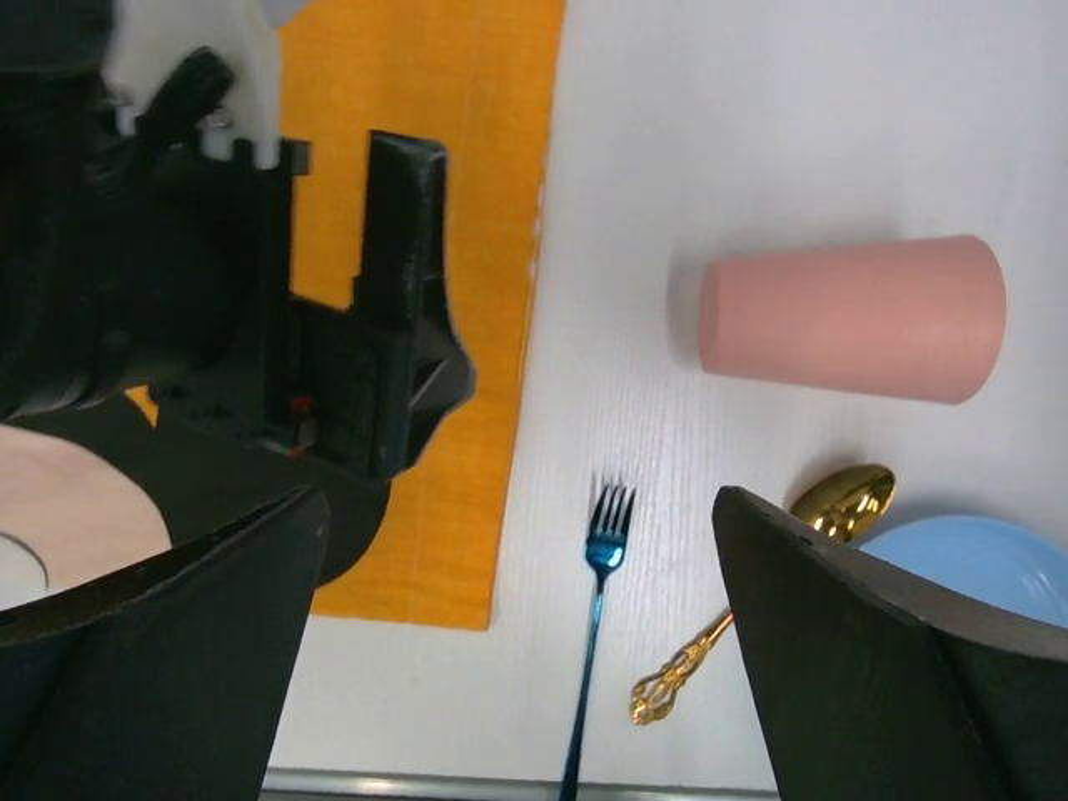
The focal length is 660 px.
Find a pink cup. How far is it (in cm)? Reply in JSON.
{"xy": [888, 317], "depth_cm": 31.0}
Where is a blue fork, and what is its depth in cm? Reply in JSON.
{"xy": [609, 524], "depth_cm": 38.1}
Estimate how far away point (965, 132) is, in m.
0.378
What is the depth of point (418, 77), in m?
0.365
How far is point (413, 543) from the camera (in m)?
0.376
